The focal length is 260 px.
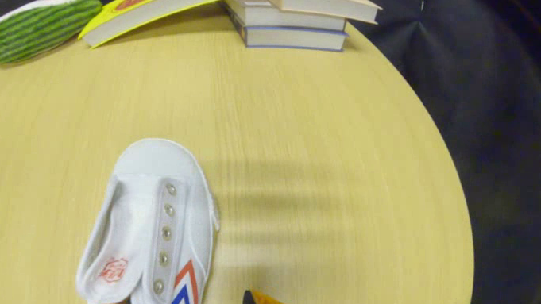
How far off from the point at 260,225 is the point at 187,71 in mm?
247

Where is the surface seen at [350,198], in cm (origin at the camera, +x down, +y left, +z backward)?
(4.9, -8.5, -25.1)

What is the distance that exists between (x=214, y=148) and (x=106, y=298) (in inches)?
7.26

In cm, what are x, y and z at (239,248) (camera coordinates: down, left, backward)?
(9.1, 2.2, -19.7)

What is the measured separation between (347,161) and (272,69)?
178 mm

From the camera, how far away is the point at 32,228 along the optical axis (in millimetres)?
155

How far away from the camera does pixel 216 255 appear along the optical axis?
189mm

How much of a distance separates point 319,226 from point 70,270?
23.2 centimetres

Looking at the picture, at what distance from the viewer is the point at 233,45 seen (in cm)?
37.9

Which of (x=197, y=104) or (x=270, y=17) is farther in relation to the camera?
(x=270, y=17)

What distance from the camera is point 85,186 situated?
0.198 m

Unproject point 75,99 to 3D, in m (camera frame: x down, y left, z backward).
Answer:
(-0.096, 0.248, -0.266)

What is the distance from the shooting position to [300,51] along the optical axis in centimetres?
39.8

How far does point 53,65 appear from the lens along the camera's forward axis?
0.314 m

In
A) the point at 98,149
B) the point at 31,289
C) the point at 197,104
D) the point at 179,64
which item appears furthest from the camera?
the point at 179,64

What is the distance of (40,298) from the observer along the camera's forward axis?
0.117 m

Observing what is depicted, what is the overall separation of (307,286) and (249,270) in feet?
0.180

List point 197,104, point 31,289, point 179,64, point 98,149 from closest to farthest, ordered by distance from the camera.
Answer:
point 31,289, point 98,149, point 197,104, point 179,64

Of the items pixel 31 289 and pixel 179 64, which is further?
pixel 179 64

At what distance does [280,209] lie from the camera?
8.94 inches

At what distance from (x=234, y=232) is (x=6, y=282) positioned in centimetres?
24.2

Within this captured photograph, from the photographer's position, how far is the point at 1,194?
0.535 feet
